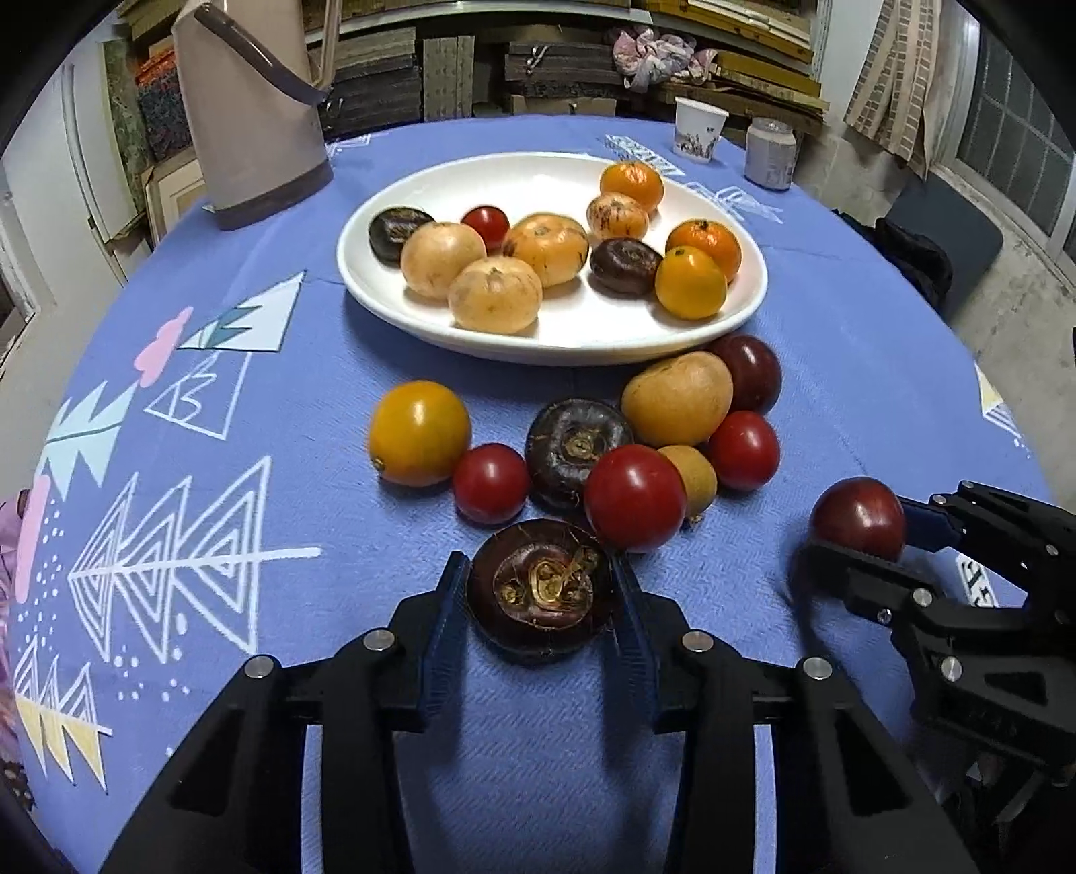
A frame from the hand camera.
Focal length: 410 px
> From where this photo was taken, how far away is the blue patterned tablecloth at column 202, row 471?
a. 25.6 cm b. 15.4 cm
b.
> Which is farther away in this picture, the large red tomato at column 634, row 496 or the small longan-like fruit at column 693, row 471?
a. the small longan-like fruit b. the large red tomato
a.
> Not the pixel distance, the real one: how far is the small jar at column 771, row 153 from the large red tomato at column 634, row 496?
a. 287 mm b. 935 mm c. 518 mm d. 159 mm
c.
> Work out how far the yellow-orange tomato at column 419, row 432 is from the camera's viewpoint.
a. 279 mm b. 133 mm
b.
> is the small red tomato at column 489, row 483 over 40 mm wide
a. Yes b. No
b.
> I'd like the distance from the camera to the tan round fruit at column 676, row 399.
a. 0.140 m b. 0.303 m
a.
